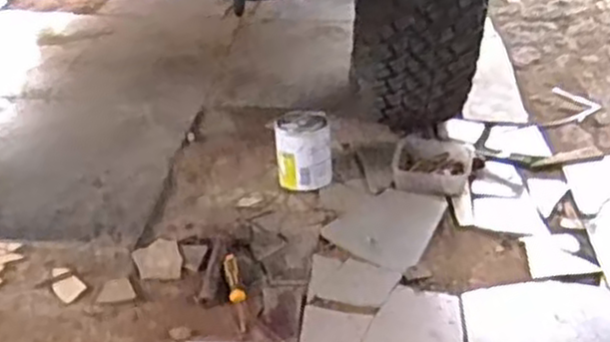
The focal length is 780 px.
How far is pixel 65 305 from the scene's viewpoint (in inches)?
49.04

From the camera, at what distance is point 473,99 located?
190.5cm

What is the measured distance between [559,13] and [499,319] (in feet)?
4.841

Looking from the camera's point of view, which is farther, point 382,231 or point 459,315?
point 382,231

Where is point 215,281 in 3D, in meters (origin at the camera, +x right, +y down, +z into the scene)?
(-0.150, 0.185, 1.273)

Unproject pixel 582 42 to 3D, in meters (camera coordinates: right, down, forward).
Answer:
(0.771, -0.355, 2.212)

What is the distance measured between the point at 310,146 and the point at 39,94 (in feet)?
2.614

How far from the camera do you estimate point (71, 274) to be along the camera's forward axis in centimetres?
131.2

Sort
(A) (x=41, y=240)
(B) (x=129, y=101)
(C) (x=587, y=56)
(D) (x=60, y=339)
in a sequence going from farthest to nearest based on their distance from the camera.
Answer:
(C) (x=587, y=56)
(B) (x=129, y=101)
(A) (x=41, y=240)
(D) (x=60, y=339)

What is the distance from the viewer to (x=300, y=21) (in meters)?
2.268

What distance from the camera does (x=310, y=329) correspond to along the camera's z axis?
3.902ft

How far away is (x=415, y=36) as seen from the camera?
1.425m

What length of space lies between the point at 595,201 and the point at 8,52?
1668mm

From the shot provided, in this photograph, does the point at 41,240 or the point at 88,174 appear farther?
the point at 88,174

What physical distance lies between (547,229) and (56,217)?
929mm

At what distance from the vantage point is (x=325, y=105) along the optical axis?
1.894m

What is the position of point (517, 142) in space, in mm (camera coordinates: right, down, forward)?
(465, -61, 1721)

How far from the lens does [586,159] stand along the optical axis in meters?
1.679

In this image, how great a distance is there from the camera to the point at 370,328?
3.935 ft

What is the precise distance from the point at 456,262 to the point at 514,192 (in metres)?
0.271

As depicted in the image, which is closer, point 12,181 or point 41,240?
point 41,240

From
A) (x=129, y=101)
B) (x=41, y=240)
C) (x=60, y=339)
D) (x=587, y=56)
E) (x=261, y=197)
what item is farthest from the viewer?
(x=587, y=56)

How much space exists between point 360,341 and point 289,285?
0.563 ft
